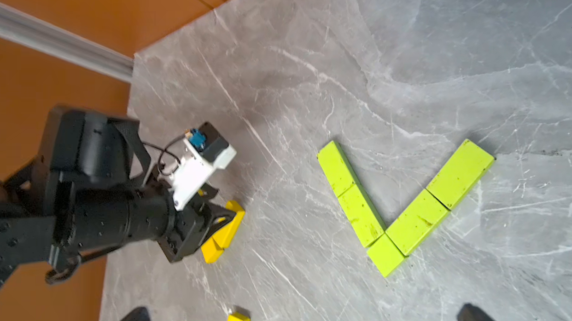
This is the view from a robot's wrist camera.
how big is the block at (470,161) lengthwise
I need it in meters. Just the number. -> 0.060
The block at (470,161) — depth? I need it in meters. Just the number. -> 0.294
